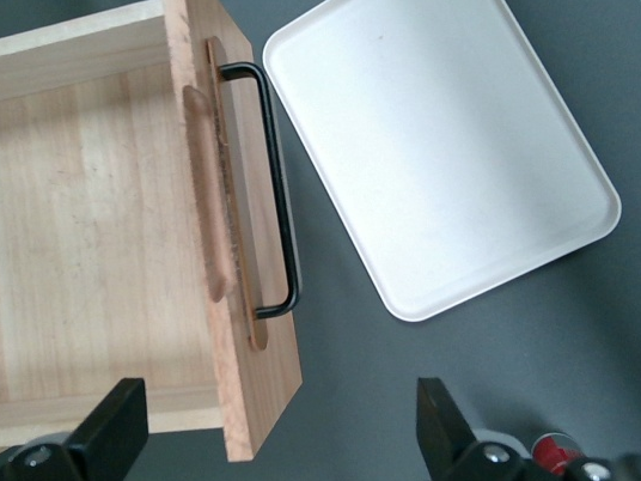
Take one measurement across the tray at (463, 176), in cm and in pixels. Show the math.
True span ~ 27.4 cm
Edges: (326, 185), (544, 72)
Apparent span = sqrt((544 - 326)**2 + (185 - 72)**2) = 246 px
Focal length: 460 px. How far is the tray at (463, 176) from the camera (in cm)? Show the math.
Depth = focal length * true span / apparent span = 460 * 27.4 / 246 = 51.2 cm
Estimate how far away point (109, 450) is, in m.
0.115
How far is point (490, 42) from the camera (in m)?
0.518
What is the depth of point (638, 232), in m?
0.486
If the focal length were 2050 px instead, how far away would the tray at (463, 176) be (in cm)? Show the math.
Depth = focal length * true span / apparent span = 2050 * 27.4 / 246 = 228.3 cm
